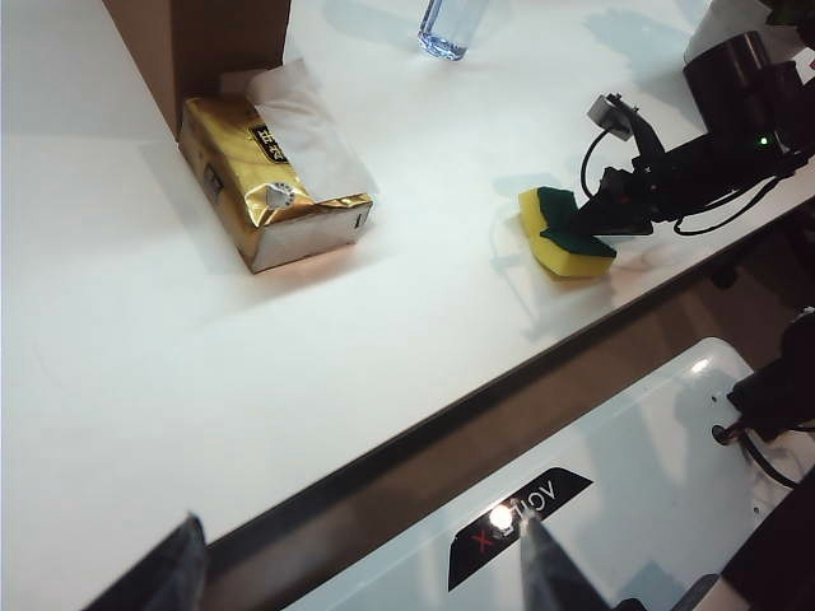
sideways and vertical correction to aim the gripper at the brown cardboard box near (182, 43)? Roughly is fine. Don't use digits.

left by seventeen centimetres / up by four centimetres

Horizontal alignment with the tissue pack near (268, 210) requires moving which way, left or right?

left

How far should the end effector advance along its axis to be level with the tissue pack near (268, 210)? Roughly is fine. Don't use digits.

thirty-four centimetres

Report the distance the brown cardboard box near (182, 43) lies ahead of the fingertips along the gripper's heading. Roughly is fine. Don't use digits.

thirty-nine centimetres

